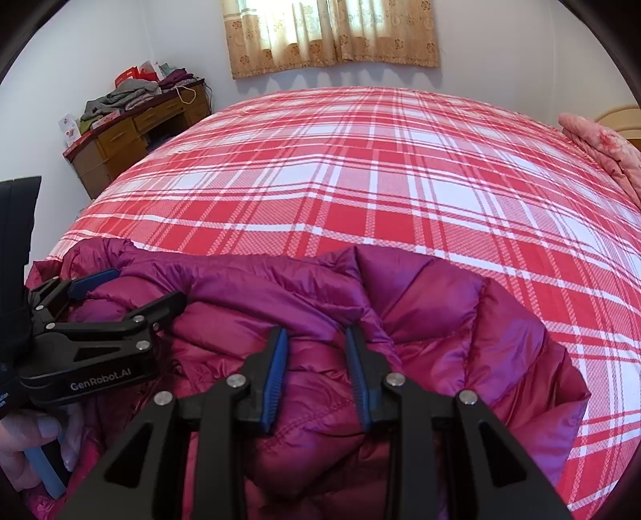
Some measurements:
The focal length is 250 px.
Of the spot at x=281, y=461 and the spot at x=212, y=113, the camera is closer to the spot at x=281, y=461.
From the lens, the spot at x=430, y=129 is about 32.3 centimetres away.
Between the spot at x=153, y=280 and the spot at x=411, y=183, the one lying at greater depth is the spot at x=411, y=183.
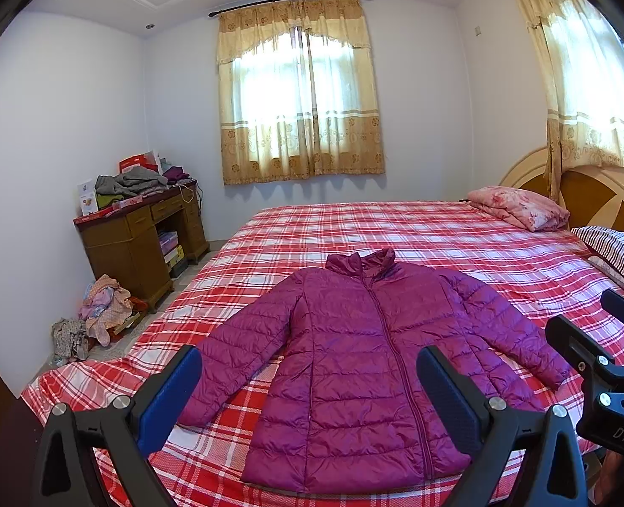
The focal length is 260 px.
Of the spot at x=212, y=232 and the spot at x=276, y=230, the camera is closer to the spot at x=276, y=230.
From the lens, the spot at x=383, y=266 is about 65.3 centimetres away.
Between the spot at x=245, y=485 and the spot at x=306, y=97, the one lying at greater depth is the spot at x=306, y=97.
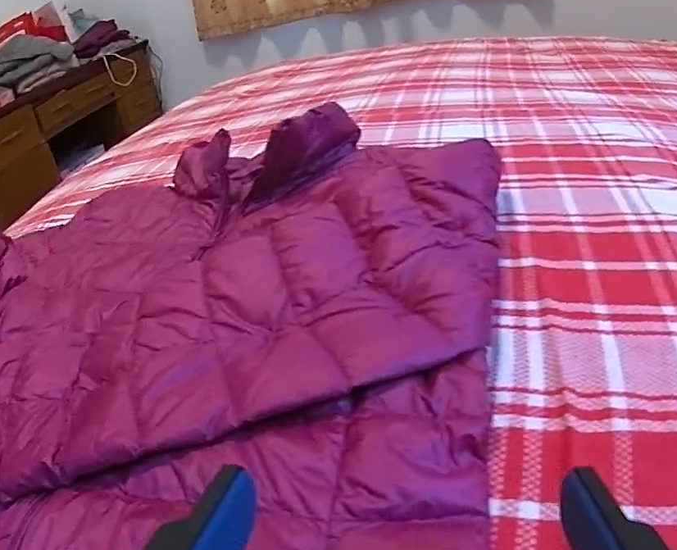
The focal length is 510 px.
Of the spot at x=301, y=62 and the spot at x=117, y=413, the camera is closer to the spot at x=117, y=413.
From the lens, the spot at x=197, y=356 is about 23.1 centimetres away.
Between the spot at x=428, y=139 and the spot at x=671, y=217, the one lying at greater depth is the spot at x=428, y=139.
